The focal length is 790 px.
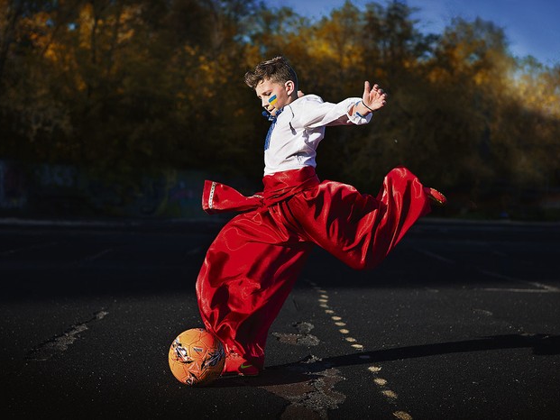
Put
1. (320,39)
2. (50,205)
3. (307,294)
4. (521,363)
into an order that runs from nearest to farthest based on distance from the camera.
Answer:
(521,363), (307,294), (50,205), (320,39)

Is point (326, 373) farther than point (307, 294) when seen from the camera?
No

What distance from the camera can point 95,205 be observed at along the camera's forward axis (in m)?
30.9

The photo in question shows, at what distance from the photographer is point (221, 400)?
4.19 metres

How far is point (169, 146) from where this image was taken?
32.2 meters

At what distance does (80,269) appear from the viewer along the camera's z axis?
11.3 meters

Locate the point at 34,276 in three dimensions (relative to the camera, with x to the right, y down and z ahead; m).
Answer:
(-3.19, 0.86, 10.17)

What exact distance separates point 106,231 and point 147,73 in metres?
11.3

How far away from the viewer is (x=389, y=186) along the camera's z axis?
484cm

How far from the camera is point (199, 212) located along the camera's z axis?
3363 centimetres

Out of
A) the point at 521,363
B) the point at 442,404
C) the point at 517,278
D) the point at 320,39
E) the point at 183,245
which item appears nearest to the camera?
the point at 442,404

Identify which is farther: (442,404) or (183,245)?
(183,245)

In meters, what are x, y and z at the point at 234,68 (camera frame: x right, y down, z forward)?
(-2.29, -7.02, 39.12)

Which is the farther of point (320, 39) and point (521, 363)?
point (320, 39)

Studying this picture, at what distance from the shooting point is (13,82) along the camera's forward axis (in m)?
29.4

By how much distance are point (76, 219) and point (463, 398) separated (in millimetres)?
24479

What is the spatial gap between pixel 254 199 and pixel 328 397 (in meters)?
1.25

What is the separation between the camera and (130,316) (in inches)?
276

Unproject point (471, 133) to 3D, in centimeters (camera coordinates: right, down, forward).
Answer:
(976, -389, 4037)

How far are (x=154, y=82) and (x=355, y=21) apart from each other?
55.6 feet

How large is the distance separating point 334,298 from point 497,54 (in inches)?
1586

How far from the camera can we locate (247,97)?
3717 centimetres

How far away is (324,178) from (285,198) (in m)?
36.4
